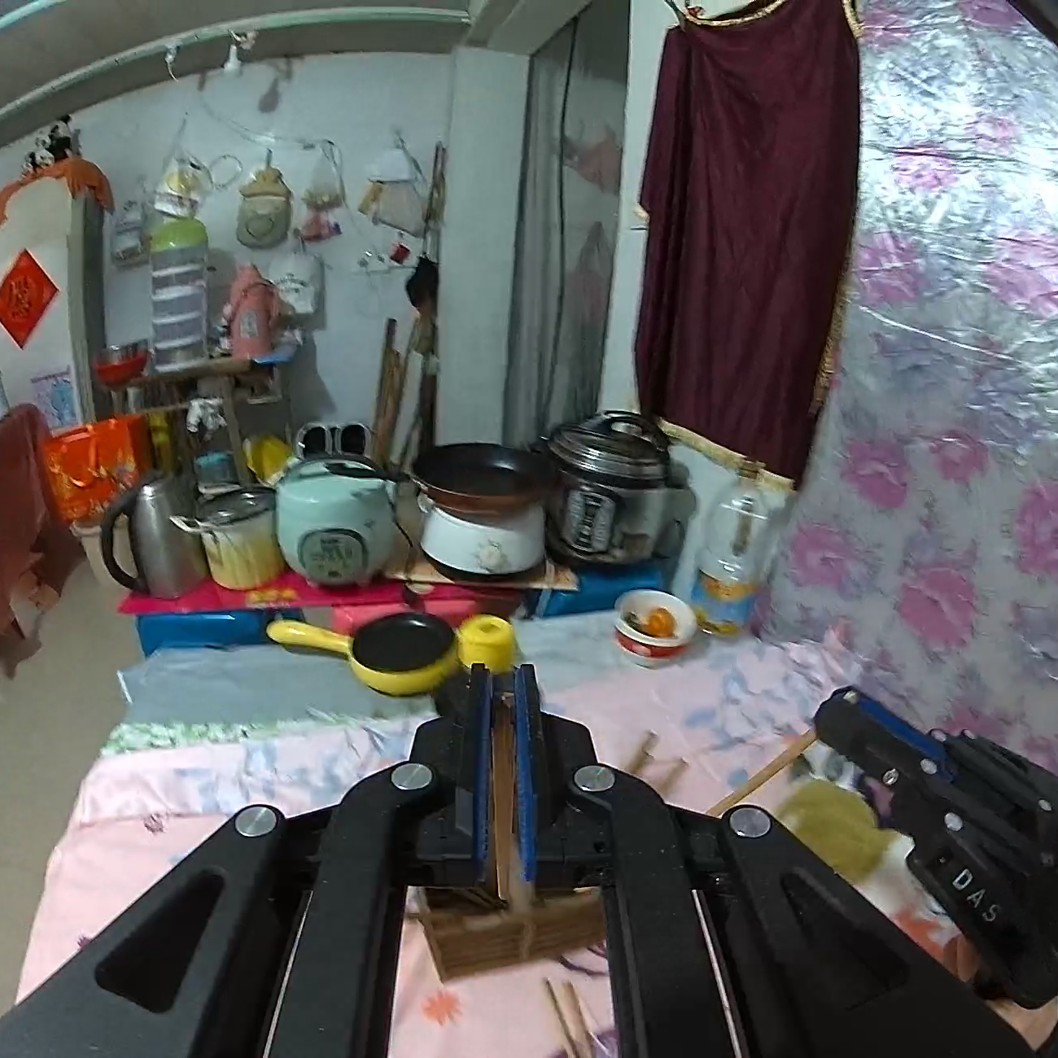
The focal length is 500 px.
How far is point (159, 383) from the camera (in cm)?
156.8
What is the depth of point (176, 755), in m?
0.460
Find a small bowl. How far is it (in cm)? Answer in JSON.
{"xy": [652, 627], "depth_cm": 70.6}
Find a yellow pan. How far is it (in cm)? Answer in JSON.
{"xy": [404, 651], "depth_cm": 65.6}
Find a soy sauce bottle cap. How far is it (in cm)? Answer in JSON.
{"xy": [487, 639], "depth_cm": 30.1}
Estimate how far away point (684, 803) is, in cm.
46.0
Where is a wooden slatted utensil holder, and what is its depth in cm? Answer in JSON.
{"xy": [501, 937], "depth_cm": 27.1}
